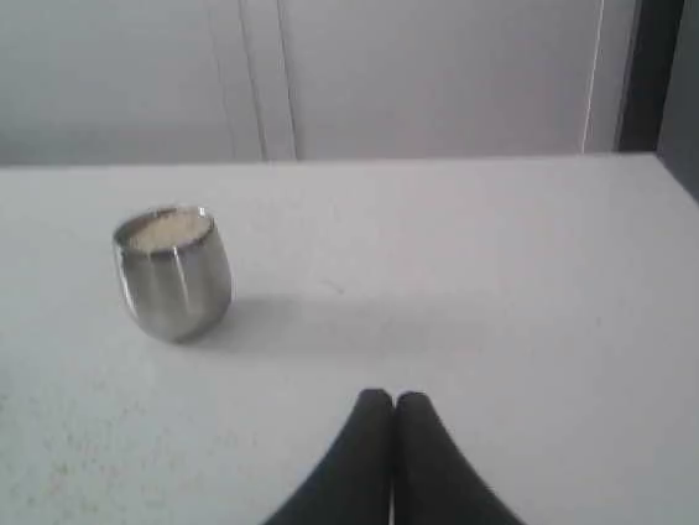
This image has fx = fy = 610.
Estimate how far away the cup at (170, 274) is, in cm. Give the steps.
Physical size ≈ 7.3 cm
Edges: (122, 288), (227, 259)
Size in the image = √((227 − 122)² + (288 − 259)²) = 109 px
Depth = focal length × physical size / size in the image = 610 × 7.3 / 109 = 40.9 cm
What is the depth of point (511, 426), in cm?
36.4
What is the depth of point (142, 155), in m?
1.23
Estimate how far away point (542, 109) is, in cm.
115.0
